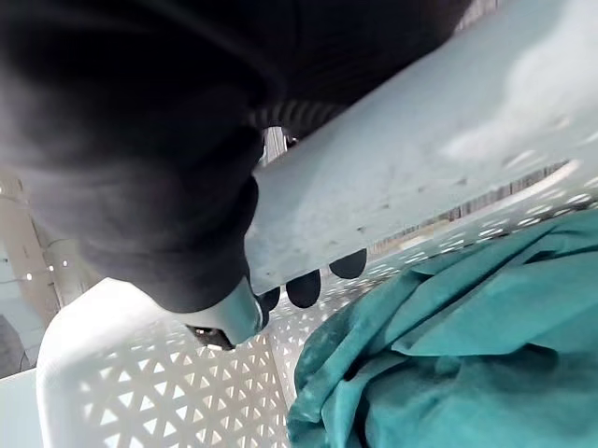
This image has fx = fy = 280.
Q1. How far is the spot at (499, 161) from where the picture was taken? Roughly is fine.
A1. 64 millimeters

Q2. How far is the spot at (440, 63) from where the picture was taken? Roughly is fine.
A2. 52 millimeters

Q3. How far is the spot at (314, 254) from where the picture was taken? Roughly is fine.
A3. 93 millimeters

